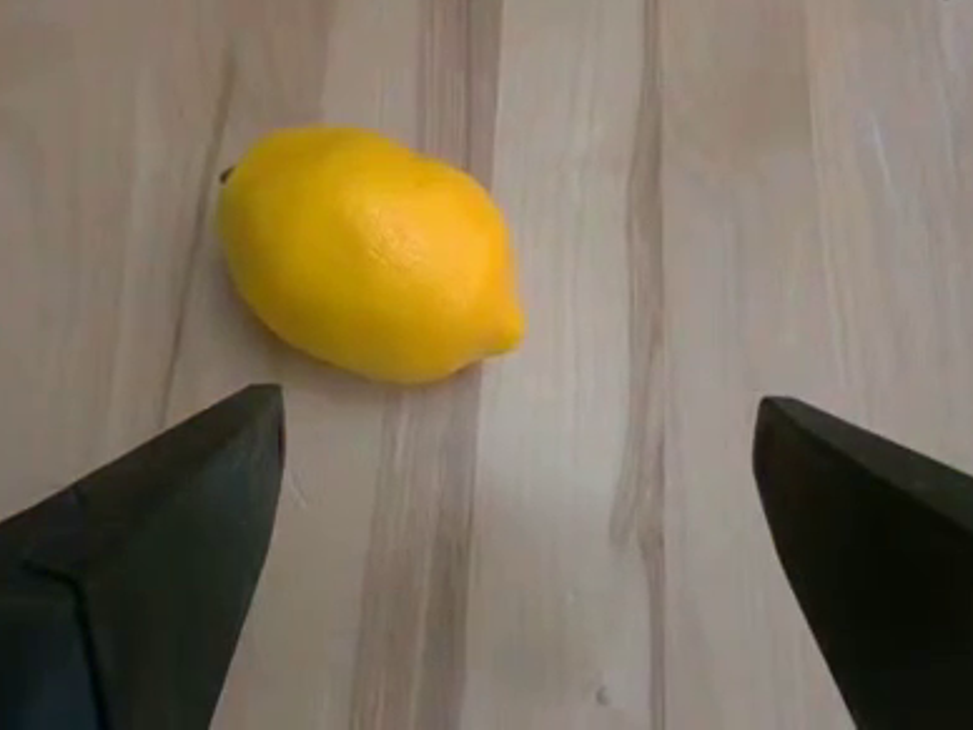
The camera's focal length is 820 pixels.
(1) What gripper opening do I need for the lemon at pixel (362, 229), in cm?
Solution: Just about 4.6 cm.
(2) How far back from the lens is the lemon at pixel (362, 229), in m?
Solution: 0.156 m, roughly.
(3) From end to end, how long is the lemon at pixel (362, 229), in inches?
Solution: Around 2.7 in, longest side.
